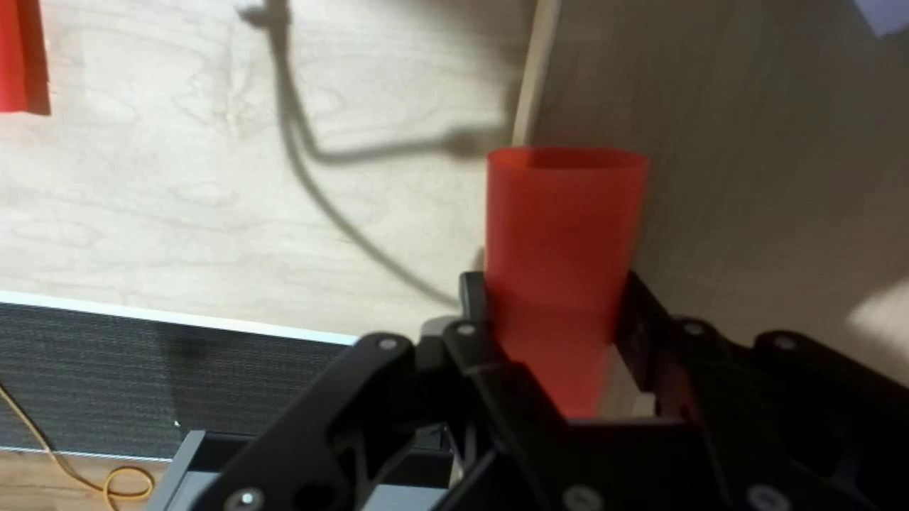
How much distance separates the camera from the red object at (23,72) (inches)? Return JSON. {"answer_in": 7.9}
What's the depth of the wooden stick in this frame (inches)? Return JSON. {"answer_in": 5.8}
